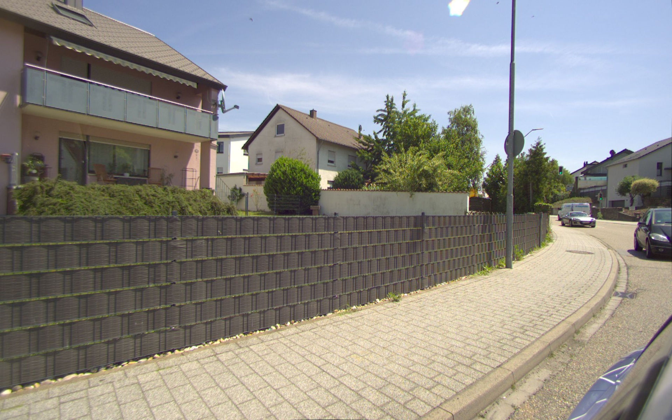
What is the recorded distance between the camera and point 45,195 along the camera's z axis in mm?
10755

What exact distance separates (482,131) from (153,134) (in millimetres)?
29998

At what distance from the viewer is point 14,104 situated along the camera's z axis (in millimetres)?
11567

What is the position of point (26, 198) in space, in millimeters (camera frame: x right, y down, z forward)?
(-9302, -220, 10597)

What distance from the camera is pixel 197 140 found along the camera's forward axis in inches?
677

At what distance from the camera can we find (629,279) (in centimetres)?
755

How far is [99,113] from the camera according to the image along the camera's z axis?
12713 mm

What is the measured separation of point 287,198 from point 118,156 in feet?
31.3

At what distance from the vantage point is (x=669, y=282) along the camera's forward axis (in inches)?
281

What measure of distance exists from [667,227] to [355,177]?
23.3m

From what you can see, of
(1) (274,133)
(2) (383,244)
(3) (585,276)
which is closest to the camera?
(2) (383,244)

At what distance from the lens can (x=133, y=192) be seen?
1230 centimetres

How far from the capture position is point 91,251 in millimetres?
2845

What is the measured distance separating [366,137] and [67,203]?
26.4m

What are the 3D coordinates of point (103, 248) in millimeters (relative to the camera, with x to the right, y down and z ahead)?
(-1889, 338, 2871)

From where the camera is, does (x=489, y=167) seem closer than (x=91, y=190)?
No

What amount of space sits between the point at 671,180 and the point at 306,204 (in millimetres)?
42000

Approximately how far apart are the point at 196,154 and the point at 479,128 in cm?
2771

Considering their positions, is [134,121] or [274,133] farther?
[274,133]

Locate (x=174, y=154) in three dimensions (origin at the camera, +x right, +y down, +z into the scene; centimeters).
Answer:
(-767, -242, 1701)

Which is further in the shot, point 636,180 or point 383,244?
point 636,180

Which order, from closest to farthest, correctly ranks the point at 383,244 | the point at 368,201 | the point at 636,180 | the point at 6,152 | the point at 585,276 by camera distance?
the point at 383,244
the point at 585,276
the point at 6,152
the point at 368,201
the point at 636,180

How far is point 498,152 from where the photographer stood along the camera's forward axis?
3086 cm
